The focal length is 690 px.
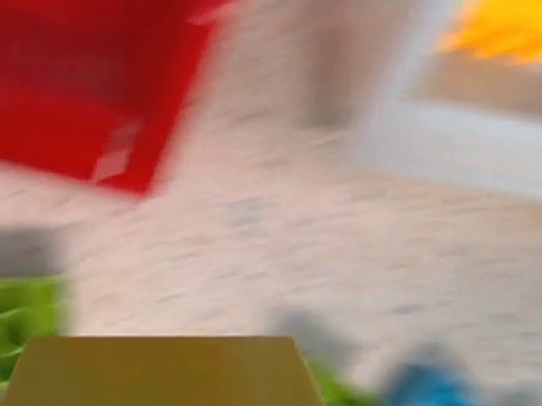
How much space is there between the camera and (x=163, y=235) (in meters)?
0.23

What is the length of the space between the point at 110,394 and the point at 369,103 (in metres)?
0.15

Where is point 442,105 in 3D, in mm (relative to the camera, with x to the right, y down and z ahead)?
(48, -28, 214)

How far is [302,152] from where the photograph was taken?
24.8 cm

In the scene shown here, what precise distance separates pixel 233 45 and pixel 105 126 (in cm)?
7.6

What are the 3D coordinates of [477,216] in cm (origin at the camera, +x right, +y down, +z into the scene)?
(7.5, 0.6, 27.1)

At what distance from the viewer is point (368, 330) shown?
253 mm

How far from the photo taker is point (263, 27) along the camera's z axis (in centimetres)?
24.6

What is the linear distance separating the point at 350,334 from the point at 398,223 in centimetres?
4.4

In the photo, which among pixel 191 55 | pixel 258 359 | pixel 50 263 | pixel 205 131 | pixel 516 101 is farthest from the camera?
pixel 516 101

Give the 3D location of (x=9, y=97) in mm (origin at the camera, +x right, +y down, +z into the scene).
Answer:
(-67, -27, 172)

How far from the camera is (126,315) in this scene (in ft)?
0.73

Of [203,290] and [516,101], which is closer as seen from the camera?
[203,290]

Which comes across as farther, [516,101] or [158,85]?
[516,101]

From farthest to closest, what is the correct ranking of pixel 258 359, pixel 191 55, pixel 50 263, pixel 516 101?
1. pixel 516 101
2. pixel 50 263
3. pixel 191 55
4. pixel 258 359

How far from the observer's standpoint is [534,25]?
0.797 ft

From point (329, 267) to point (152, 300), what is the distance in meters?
0.07

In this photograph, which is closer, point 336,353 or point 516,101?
point 336,353

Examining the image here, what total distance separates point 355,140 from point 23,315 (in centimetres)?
11.1

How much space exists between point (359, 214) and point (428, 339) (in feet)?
0.18

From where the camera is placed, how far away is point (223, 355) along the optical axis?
0.08m

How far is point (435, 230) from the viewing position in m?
0.27

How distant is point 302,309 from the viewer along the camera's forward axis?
245 millimetres
